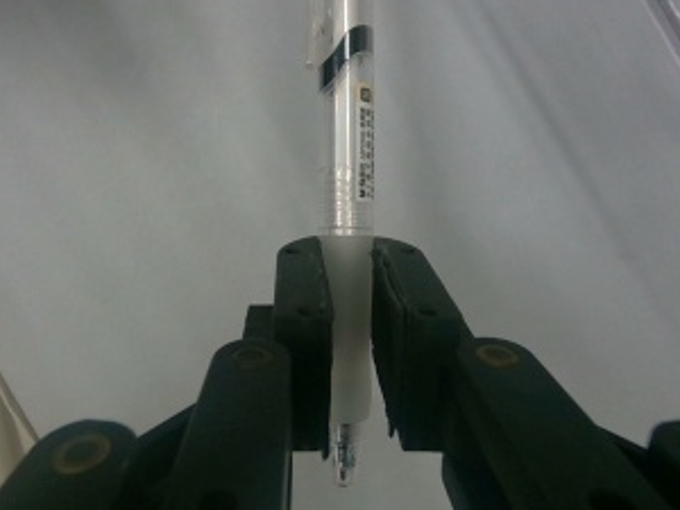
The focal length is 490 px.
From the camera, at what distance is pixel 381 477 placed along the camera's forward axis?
15.9 cm

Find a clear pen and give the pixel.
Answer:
[350, 150]

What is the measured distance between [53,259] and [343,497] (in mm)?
126

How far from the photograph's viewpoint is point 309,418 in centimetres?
7.7

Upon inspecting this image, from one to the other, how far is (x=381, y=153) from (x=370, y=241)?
0.058 m

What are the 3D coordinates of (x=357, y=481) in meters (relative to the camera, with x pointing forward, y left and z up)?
(0.160, -0.005, -0.073)

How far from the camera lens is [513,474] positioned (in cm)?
5.5

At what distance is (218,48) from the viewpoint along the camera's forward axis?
14.9 cm

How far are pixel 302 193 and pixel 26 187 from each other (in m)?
0.097

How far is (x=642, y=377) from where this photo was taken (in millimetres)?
147

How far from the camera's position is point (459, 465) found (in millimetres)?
71

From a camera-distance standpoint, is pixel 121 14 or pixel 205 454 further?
pixel 121 14

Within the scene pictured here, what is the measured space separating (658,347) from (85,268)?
178 mm

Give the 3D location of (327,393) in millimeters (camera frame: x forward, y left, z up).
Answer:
(77, 2, -22)

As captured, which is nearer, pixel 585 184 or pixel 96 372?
pixel 585 184

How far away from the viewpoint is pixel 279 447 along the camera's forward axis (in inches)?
2.17

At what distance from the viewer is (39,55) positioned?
155 mm

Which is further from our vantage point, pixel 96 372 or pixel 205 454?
pixel 96 372
